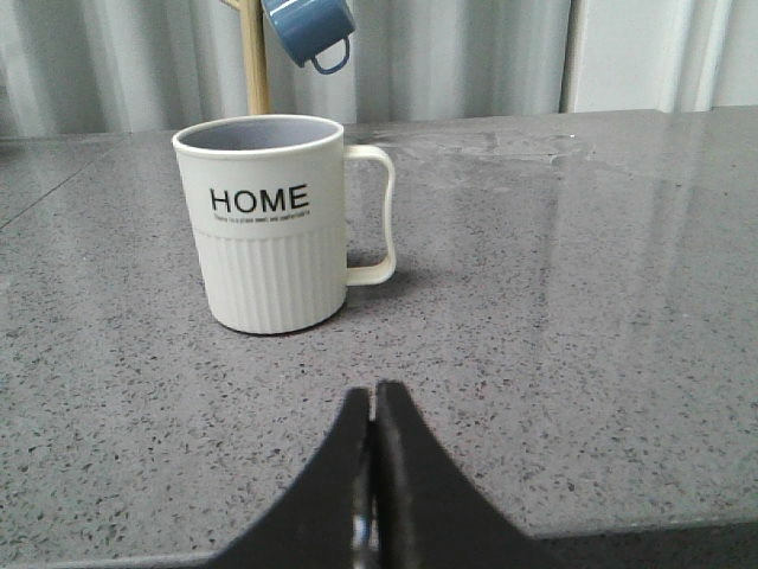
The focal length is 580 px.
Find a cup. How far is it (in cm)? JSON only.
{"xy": [264, 174], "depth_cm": 26.0}
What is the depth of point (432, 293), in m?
0.338
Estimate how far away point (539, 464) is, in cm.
21.7
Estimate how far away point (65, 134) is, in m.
0.728
